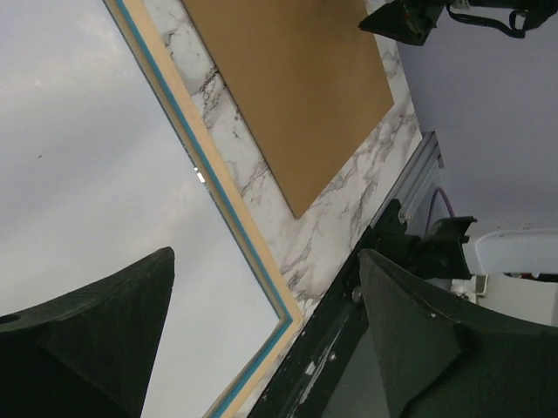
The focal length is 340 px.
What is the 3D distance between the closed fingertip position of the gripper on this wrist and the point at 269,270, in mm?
224

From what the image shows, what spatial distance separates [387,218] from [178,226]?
381mm

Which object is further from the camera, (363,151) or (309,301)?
(363,151)

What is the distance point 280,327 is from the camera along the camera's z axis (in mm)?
395

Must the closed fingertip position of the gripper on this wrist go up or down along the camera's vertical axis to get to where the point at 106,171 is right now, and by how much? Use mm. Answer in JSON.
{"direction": "up", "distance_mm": 51}

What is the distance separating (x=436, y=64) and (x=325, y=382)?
0.562 m

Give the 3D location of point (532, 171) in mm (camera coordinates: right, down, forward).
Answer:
(472, -79, 637)

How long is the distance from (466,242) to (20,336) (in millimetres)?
459

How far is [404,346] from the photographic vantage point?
97mm

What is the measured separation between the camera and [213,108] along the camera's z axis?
327mm

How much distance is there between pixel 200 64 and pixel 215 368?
29.6 cm

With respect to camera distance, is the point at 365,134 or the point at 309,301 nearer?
the point at 309,301

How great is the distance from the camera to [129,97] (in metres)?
0.270

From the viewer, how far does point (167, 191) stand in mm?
297

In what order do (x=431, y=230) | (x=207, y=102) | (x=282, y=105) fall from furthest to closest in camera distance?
(x=431, y=230), (x=282, y=105), (x=207, y=102)

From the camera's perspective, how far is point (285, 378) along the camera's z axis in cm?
41.6

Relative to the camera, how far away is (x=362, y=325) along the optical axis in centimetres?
53.8

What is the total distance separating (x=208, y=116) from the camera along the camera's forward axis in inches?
12.76

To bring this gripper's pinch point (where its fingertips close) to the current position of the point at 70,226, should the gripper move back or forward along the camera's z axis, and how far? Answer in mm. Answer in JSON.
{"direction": "forward", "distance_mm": 95}

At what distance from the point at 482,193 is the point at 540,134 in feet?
0.549

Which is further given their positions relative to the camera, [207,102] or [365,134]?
[365,134]

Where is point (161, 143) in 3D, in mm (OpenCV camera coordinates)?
(-103, -60, 291)

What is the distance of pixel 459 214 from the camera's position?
0.792 meters

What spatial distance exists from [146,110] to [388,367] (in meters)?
0.261

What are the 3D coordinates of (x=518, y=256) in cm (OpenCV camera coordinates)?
(27.5, 5.0, 39.3)

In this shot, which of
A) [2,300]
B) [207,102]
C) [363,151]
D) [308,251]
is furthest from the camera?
[363,151]

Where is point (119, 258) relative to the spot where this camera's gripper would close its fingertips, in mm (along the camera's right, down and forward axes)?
(-123, 17, 121)
